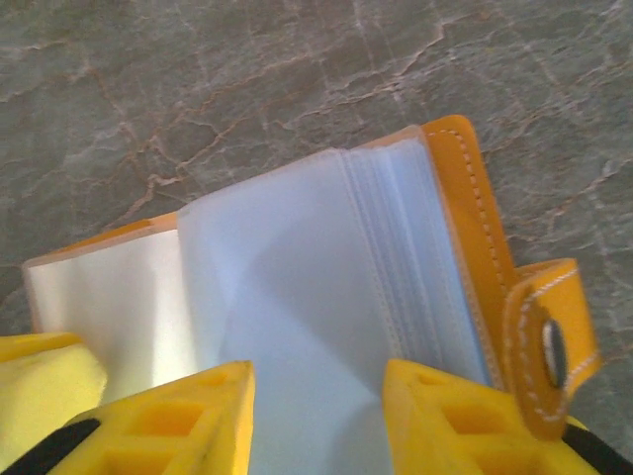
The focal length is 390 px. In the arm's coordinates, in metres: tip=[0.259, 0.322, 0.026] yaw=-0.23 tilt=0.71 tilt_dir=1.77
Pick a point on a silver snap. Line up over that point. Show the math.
Silver snap: at (555, 368)
Going straight down, the gripper lands at: (326, 377)
Gap right in the picture ≈ 0.046 m
Gap up in the picture ≈ 0.008 m
Picture right, in the arm's axes = (cos(yaw), sin(yaw)) = (cos(-0.23), sin(-0.23)) = (0.974, -0.228)
Picture up, in the arm's axes = (-sin(yaw), cos(yaw)) = (0.228, 0.974)
Move = gap right × picture right + gap up × picture up = 0.046 × (0.974, -0.228) + 0.008 × (0.228, 0.974) = (0.047, -0.003) m
New position = tip + move = (0.259, 0.322) + (0.047, -0.003) = (0.306, 0.319) m
Distance to move = √(0.047² + (-0.003)²) = 0.047 m
Lined up already (within 0.02 m)? 0.047 ≥ 0.02, so no
